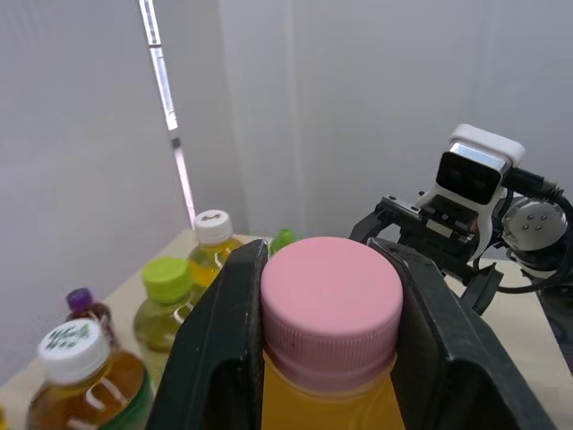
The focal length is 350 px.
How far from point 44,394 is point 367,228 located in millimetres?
217

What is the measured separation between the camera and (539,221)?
0.304m

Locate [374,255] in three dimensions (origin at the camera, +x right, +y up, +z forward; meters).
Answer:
(0.021, -0.009, 0.084)

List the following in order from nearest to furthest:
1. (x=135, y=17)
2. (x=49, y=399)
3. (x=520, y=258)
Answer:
(x=49, y=399) → (x=520, y=258) → (x=135, y=17)

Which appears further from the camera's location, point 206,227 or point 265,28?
point 265,28

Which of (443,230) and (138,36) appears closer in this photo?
(443,230)

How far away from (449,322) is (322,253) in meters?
0.032

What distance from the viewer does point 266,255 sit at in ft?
0.297

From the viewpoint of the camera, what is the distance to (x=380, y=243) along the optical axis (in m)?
0.092

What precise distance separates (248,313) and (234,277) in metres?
0.011

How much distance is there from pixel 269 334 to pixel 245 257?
18 millimetres

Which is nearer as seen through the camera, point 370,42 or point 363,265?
point 363,265

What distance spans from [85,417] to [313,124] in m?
0.850

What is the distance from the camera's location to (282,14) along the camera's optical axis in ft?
2.810

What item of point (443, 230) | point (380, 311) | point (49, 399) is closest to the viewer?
point (380, 311)

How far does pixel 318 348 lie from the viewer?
0.218 ft

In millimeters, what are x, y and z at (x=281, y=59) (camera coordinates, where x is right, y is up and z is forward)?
(-15, 398, 896)

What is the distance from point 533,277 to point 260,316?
0.384 metres

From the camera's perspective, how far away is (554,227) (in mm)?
305

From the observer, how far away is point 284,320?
0.068 metres

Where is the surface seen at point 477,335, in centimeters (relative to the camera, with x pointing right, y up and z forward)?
(3.2, -2.0, 6.0)

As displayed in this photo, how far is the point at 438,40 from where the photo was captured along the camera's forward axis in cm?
80.4

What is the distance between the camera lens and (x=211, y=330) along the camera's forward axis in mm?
62
